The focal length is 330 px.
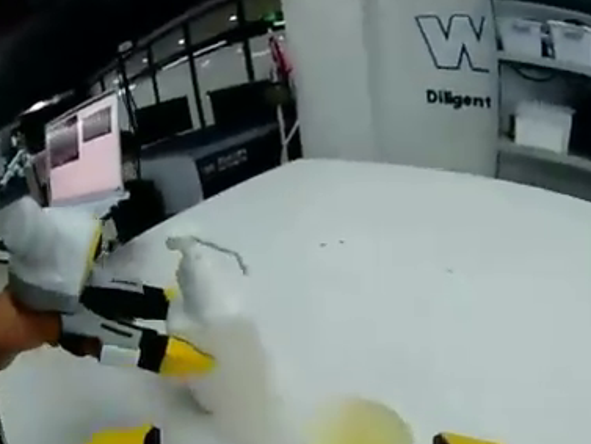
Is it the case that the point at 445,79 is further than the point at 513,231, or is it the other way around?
the point at 445,79

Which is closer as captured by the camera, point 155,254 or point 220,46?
point 155,254

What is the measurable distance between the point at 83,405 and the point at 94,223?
0.256 meters

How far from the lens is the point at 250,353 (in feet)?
0.865

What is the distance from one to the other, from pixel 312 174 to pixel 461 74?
6.379ft

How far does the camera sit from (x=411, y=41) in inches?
90.55

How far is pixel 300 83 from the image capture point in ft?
10.233

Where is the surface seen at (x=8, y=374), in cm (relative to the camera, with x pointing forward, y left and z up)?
(34.2, 46.4, -21.9)

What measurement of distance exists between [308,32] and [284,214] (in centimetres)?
275.6

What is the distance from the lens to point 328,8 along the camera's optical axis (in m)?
2.587

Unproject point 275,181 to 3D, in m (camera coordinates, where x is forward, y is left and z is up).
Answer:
(1.046, 0.063, 0.130)

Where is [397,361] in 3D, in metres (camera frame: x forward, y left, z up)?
(0.333, -0.116, -0.151)

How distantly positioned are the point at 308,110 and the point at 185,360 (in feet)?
10.472

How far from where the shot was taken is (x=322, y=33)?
2.752m

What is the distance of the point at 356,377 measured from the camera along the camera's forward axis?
1.051ft

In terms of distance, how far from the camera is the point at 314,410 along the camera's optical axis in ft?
0.941

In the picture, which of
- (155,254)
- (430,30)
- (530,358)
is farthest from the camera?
(430,30)

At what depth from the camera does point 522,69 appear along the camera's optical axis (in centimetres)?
179.8

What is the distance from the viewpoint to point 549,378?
0.264m

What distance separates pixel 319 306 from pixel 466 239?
13.24 inches

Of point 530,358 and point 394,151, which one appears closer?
point 530,358

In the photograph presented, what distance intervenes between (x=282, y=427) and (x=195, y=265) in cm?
17.4

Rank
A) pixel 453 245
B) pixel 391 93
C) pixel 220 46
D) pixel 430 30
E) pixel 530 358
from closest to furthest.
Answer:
pixel 530 358
pixel 453 245
pixel 430 30
pixel 391 93
pixel 220 46
